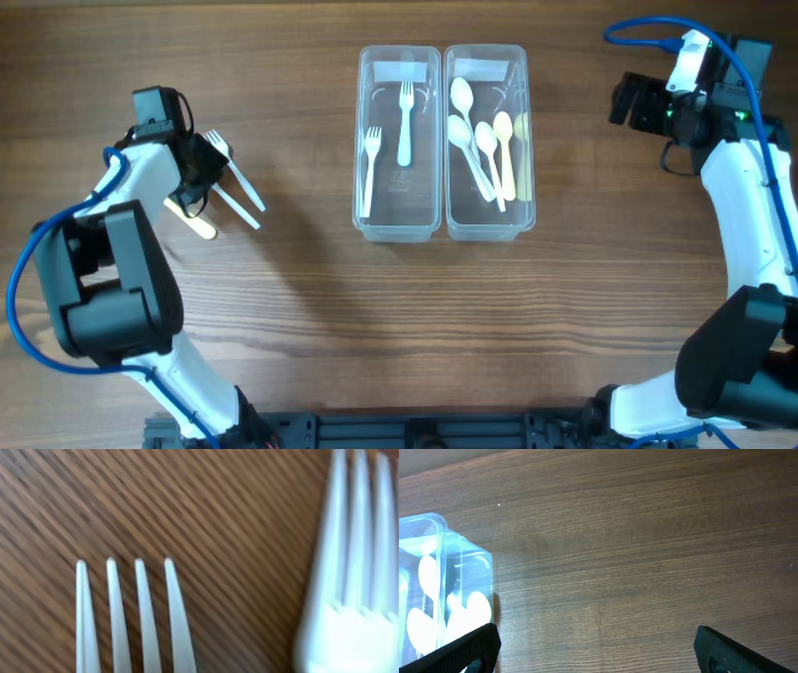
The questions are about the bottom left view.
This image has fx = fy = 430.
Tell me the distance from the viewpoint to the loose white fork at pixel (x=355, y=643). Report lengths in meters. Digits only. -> 0.10
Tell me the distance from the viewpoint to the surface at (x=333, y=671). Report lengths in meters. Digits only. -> 0.10
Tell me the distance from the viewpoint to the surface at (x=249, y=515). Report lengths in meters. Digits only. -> 0.10
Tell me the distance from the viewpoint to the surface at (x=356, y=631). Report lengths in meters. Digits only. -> 0.10
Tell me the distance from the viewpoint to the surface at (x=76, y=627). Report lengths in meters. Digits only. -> 0.09
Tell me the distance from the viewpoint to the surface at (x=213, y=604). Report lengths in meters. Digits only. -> 0.10
